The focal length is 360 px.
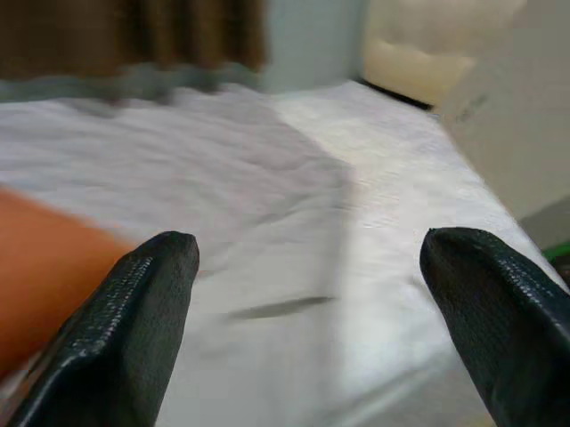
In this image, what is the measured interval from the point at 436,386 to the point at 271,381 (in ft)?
0.645

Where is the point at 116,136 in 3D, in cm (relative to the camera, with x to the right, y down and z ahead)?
(-38.5, -17.1, 80.9)

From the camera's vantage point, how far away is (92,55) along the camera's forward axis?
82.3cm

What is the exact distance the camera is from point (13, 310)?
27.2 centimetres

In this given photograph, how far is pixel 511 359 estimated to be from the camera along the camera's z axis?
0.216 feet

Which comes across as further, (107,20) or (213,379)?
(107,20)

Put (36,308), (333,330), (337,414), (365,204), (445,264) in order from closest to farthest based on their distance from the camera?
(445,264) < (36,308) < (337,414) < (333,330) < (365,204)

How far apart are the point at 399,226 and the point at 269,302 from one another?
0.961 feet

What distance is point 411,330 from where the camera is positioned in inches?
16.19

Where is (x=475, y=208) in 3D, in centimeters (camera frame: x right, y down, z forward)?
(31.8, -0.7, 61.4)

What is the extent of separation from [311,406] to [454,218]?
408mm

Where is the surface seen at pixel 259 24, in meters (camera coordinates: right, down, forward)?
(-0.074, -0.491, 0.939)

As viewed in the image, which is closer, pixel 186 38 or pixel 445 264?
pixel 445 264

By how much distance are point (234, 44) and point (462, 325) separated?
1055 millimetres

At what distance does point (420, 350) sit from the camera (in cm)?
39.3

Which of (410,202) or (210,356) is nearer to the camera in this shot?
(210,356)

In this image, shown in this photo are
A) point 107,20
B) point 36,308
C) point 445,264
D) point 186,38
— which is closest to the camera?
point 445,264

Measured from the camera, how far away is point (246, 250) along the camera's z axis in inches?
17.22

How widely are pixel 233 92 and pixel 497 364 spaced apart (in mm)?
1030

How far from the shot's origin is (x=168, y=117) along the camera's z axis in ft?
2.877

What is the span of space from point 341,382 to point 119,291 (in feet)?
1.112

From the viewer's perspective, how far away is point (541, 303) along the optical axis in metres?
0.061

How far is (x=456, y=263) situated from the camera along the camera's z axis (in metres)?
0.084
